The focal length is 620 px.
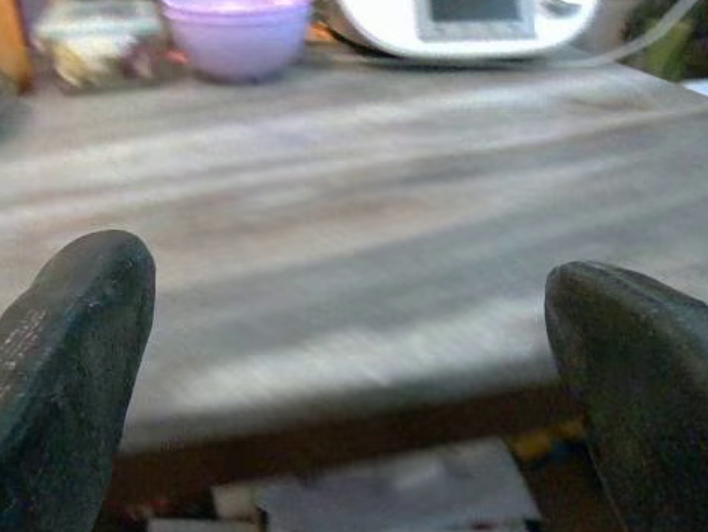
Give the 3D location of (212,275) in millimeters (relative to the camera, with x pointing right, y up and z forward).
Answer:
(-65, -4, 278)

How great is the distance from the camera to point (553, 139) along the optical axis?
42.9 cm

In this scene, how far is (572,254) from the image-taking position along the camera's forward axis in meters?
0.30

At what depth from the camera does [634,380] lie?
0.08m

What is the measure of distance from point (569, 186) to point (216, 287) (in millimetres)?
216

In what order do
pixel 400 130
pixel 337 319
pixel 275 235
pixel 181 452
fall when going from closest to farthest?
pixel 181 452 < pixel 337 319 < pixel 275 235 < pixel 400 130

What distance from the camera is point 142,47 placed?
0.53 m

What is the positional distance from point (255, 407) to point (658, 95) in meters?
0.45

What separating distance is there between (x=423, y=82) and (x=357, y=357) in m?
0.37

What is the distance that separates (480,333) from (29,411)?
0.683 feet

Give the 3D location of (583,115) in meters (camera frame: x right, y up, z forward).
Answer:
(0.173, 0.114, 0.474)

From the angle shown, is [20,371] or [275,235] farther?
[275,235]

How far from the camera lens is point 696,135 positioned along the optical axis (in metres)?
0.44

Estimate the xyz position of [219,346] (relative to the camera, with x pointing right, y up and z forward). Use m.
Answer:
(-0.052, -0.031, 0.238)

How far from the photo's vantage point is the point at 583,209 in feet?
1.12

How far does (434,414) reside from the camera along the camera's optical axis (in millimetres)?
238

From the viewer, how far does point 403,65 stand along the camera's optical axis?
59.0 cm

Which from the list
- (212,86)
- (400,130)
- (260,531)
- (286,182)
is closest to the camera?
(286,182)

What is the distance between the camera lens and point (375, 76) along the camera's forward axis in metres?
0.56

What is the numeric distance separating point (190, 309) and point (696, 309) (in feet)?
0.69

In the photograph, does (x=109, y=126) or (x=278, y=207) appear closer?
(x=278, y=207)

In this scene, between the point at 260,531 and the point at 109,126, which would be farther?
the point at 260,531
